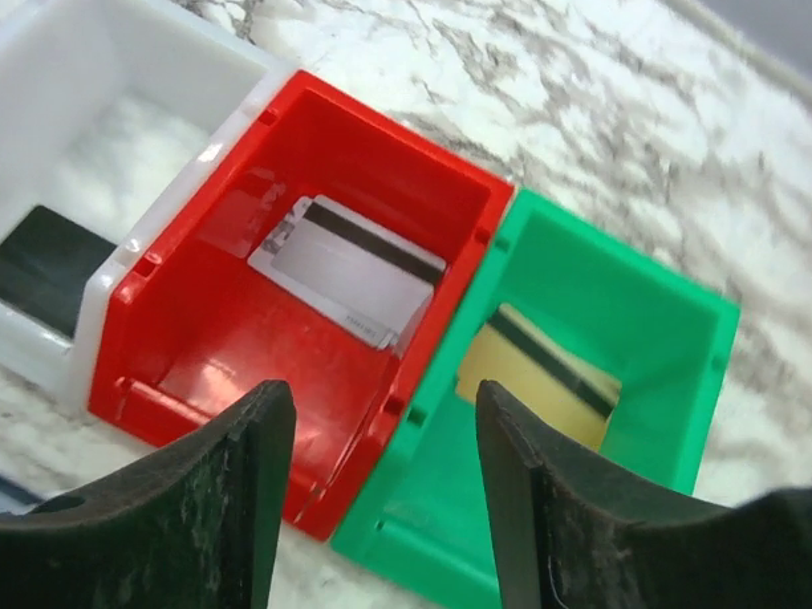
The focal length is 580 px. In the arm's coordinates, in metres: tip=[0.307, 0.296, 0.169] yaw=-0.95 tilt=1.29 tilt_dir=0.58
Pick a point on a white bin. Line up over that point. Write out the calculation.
White bin: at (84, 117)
Spot straight below the gripper: (361, 450)
Error right in the picture: about -0.158 m
Error up in the picture: about 0.192 m
Picture right, in the arm's axes = (cos(yaw), sin(yaw)) = (cos(-0.95), sin(-0.95)) = (0.582, -0.813)
Picture up, in the arm's axes = (-sin(yaw), cos(yaw)) = (0.813, 0.582)
Move = error right * picture right + error up * picture up = -0.158 * (0.582, -0.813) + 0.192 * (0.813, 0.582) = (0.064, 0.240) m
Target = tip + move = (0.307, 0.296) + (0.064, 0.240) = (0.371, 0.536) m
Distance to move = sqrt(0.064^2 + 0.240^2) = 0.248 m
Lined up before moving (within 0.02 m)? 0.248 >= 0.02, so no
